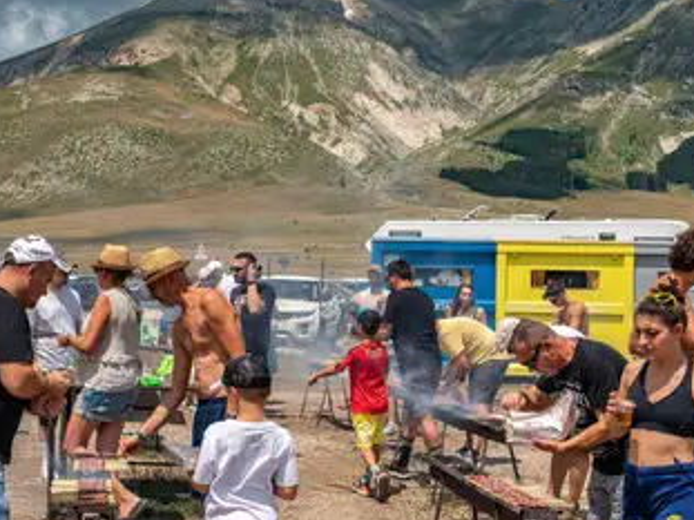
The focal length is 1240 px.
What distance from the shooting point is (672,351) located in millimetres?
5799

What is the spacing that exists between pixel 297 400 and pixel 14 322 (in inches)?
513

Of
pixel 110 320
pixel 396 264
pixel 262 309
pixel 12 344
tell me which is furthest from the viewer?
pixel 262 309

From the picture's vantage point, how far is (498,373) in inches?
508

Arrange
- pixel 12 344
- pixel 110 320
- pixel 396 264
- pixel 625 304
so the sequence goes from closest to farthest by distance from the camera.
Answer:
pixel 12 344
pixel 110 320
pixel 396 264
pixel 625 304

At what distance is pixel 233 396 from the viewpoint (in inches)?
222

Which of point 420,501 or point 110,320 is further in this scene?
point 420,501

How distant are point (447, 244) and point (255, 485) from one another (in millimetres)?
14538

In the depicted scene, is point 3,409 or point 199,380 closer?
point 3,409

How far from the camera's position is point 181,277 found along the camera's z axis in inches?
305

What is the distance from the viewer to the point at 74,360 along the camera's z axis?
960 cm

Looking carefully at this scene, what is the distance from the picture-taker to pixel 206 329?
7902 mm

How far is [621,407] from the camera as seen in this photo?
586 cm

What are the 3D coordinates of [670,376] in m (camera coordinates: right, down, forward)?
(1.45, 0.53, 5.80)

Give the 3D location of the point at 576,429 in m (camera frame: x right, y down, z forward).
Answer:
(1.35, 1.00, 7.53)

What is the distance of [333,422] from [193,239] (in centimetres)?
6369

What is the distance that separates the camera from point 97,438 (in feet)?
28.6

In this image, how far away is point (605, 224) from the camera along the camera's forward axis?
20.2 m

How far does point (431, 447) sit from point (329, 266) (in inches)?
1728

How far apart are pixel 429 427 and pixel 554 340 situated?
5135 millimetres

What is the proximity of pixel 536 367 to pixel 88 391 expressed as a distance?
3194mm

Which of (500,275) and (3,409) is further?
(500,275)

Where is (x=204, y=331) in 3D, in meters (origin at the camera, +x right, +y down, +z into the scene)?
(-0.92, 0.46, 7.93)
